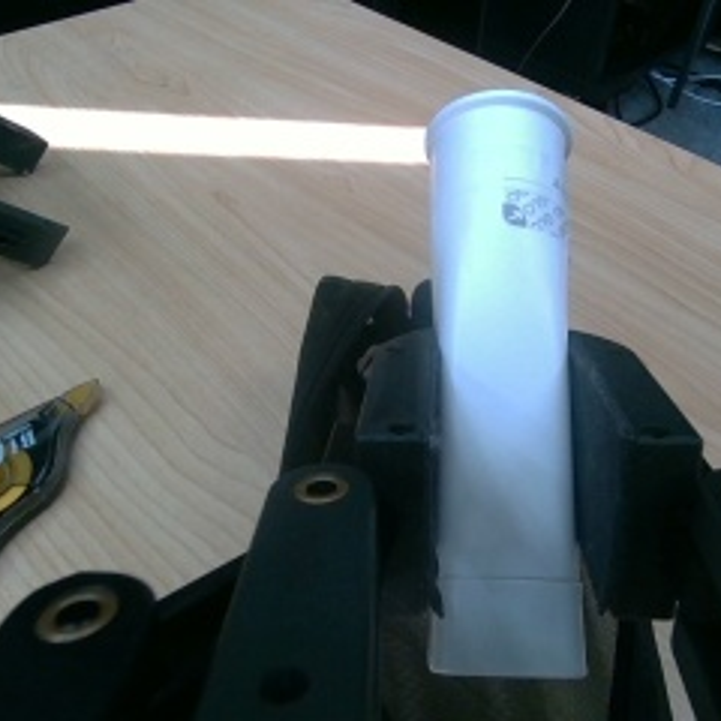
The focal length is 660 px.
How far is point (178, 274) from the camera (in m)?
0.317
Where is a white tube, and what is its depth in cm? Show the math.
Position in the image: (500, 136)
Edge pixels: (504, 91), (507, 674)
Span in pixels = sqrt((507 - 504)^2 + (674 - 91)^2) = 583 px
Actual span: about 9.7 cm
Depth = focal length * actual span / span in pixels = 660 * 9.7 / 583 = 11.0 cm
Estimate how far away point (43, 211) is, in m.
0.344
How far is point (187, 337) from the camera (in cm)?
29.0
